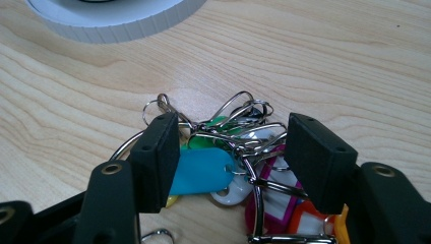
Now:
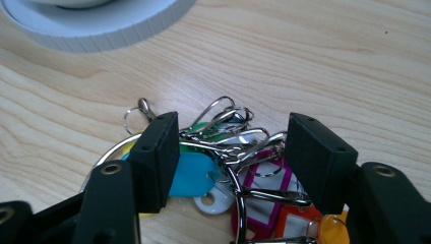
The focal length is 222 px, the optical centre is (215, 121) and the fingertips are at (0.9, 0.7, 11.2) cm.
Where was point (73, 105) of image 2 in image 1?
[92, 91]
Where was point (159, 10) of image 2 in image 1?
[175, 3]
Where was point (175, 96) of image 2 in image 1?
[190, 84]
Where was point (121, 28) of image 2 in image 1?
[139, 20]
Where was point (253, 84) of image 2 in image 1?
[266, 74]
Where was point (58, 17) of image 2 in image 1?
[78, 9]
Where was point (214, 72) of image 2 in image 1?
[228, 62]
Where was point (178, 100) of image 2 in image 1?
[194, 88]
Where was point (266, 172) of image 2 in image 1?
[283, 166]
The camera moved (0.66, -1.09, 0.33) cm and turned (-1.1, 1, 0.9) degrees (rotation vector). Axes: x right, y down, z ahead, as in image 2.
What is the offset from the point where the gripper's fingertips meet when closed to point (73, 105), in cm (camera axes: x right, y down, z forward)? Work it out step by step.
Same point in image 1: (92, 91)
Lens distortion: small
Without the rotation = (92, 91) rotated by (1.1, -1, -0.9) degrees = (86, 88)
Shift in y = 88 - 105 = -17 px
Pixels from centre = 88 - 121 = -33 px
Depth = (focal length * move down - pixels from centre * move ahead) / shift = (222 * (-1.09) - (-33) * 0.33) / (-17) = (-241.98 - (-10.89)) / (-17) = -231.09 / (-17) = 13.6 cm
Right of the camera = (x - centre x) * depth / focal length = (73 - 215) * 13.6 / 222 = -8.7 cm
Down from the camera = (y - centre y) * depth / focal length = (105 - 121) * 13.6 / 222 = -1.0 cm
From the fingertips = (right, down, depth) - fingertips = (-8.7, -1.0, 13.6) - (0.9, 0.7, 11.2) = (-9.6, -1.7, 2.4) cm
Between the fingers? no
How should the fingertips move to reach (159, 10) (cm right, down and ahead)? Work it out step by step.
Same point in image 1: (175, 3)
Lens distortion: small
Without the rotation = (175, 3) rotated by (1.1, -1, -0.9) degrees = (169, -2)
Shift in y = -2 - 10 = -12 px
Pixels from centre = -2 - 121 = -123 px
Depth = (focal length * move down - pixels from centre * move ahead) / shift = (222 * (-1.09) - (-123) * 0.33) / (-12) = (-241.98 - (-40.59)) / (-12) = -201.39 / (-12) = 16.8 cm
Right of the camera = (x - centre x) * depth / focal length = (159 - 215) * 16.8 / 222 = -4.2 cm
Down from the camera = (y - centre y) * depth / focal length = (10 - 121) * 16.8 / 222 = -8.4 cm
From the fingertips = (right, down, depth) - fingertips = (-4.2, -8.4, 16.8) - (0.9, 0.7, 11.2) = (-5.1, -9.1, 5.6) cm
Between the fingers? no
